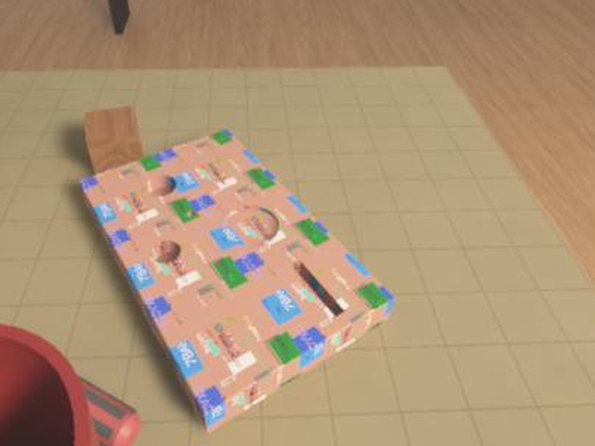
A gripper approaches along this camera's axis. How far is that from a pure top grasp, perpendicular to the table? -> 44 degrees
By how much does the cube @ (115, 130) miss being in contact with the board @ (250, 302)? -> 0.9cm
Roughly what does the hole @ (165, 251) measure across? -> 1.5cm
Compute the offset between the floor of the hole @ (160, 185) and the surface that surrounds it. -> 1.0cm
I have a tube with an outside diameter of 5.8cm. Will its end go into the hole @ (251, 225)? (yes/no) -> No
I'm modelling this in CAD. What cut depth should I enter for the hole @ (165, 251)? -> 1.0cm
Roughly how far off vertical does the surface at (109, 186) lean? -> 90 degrees
